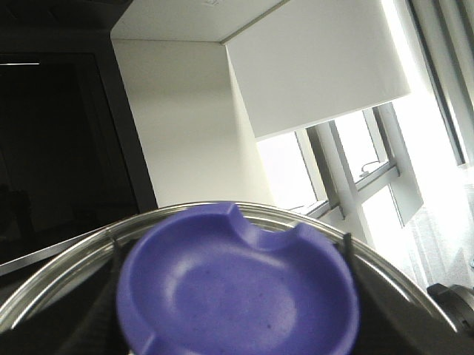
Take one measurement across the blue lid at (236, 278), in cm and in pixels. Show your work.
Real span ~ 5.1 cm
Edge pixels: (120, 278), (351, 278)
Span in the image = 351 - 120 = 231 px
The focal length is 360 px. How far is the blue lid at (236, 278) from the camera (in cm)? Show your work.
Distance from the camera = focal length * real span / span in the image = 360 * 5.1 / 231 = 7.9 cm
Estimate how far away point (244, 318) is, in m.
0.082
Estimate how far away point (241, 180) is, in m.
0.808
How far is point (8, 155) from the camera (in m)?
0.449
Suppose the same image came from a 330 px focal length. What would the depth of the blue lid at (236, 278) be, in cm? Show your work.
Distance from the camera = focal length * real span / span in the image = 330 * 5.1 / 231 = 7.3 cm
